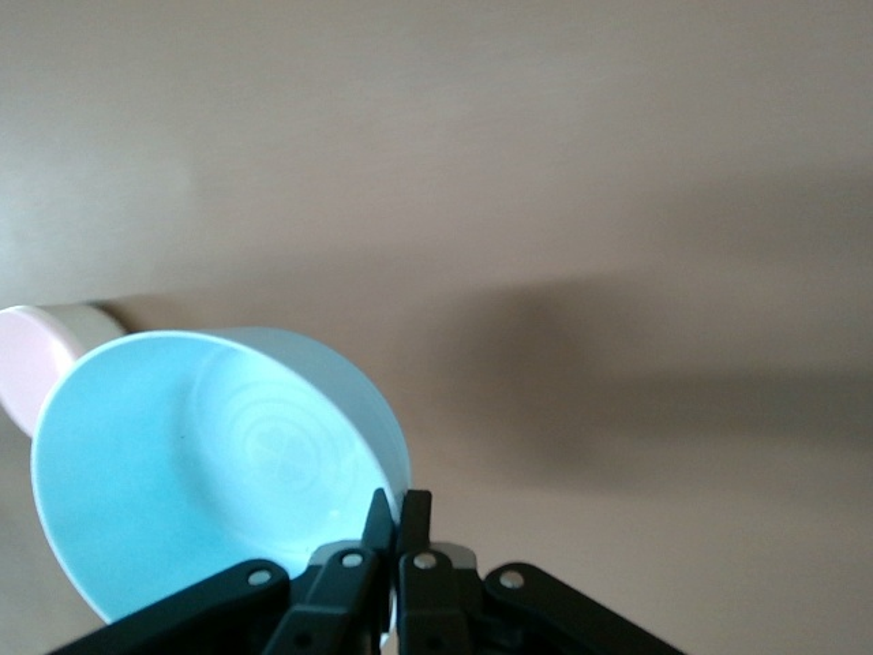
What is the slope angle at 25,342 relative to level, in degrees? 13 degrees
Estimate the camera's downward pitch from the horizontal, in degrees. 60 degrees
